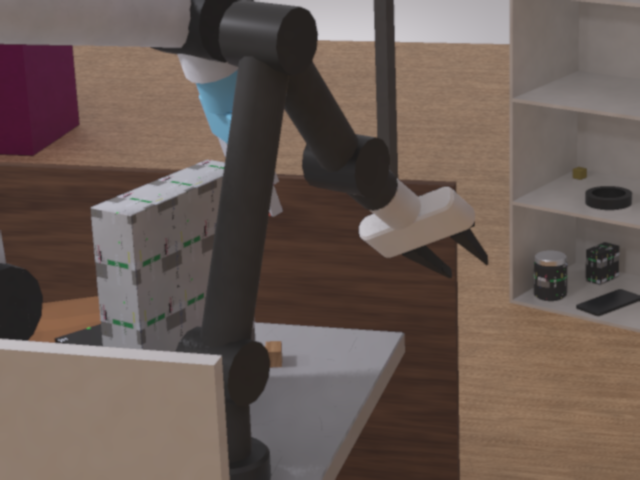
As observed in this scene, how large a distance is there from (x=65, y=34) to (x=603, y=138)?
231.8 cm

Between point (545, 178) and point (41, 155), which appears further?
point (41, 155)

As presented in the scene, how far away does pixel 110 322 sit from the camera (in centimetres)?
179.5

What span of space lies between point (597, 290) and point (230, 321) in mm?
2291

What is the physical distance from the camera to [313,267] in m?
2.453

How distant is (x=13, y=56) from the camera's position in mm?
5024

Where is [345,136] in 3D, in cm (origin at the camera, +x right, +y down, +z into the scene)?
(2.8, -11.4, 181.0)

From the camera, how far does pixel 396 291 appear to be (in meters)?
2.430

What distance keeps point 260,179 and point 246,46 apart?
0.135 metres

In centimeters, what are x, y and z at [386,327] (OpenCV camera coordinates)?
(9.9, 13.1, 245.4)

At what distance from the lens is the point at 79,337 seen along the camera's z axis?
81.56 inches

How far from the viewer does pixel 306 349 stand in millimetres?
2081

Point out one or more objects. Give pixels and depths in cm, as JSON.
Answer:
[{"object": "block", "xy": [274, 353], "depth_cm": 202.4}]

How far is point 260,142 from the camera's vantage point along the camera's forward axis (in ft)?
5.453

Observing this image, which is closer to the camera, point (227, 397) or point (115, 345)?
point (227, 397)

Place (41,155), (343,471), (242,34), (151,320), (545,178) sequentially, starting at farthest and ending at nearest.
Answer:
(41,155)
(545,178)
(343,471)
(151,320)
(242,34)

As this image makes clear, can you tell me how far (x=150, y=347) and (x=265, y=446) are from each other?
0.169m

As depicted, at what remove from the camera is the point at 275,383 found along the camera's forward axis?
198.7cm
